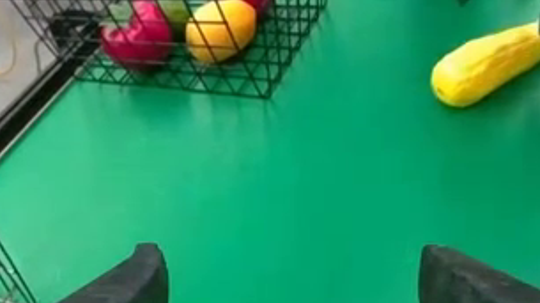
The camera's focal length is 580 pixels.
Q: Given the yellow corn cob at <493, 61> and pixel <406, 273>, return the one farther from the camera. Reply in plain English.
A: My answer is the yellow corn cob at <493, 61>.
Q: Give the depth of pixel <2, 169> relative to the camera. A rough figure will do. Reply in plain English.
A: The camera is 0.53 m from pixel <2, 169>.
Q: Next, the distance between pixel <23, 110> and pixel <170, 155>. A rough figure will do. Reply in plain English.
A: Approximately 0.19 m.
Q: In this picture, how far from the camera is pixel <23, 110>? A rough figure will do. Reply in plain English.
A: Its depth is about 0.58 m.
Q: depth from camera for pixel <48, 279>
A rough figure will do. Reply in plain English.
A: 0.42 m.
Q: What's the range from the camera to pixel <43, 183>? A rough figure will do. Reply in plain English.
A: Roughly 0.50 m from the viewpoint.
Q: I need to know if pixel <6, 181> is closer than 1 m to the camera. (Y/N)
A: Y
